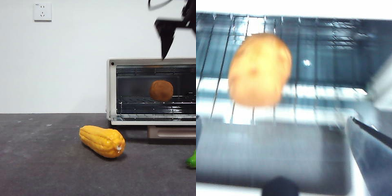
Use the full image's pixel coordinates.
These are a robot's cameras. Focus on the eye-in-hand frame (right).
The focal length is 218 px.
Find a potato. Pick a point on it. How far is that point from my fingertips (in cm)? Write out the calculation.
Where the fingertips would meet: at (279, 131), depth ≈ 12.3 cm
Potato: at (259, 69), depth ≈ 20.5 cm
Ahead = object depth - fingertip depth = 20.5 - 12.3 = 8.2 cm
Right of the fingertips ≈ -1.8 cm
Down from the fingertips ≈ -3.8 cm
Straight-line distance = sqrt(ahead^2 + right^2 + down^2) = sqrt(8.2^2 + (-1.8)^2 + (-3.8)^2) = 9.2 cm
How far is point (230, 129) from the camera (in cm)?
30.7
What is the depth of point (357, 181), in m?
0.089
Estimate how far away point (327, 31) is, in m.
0.324
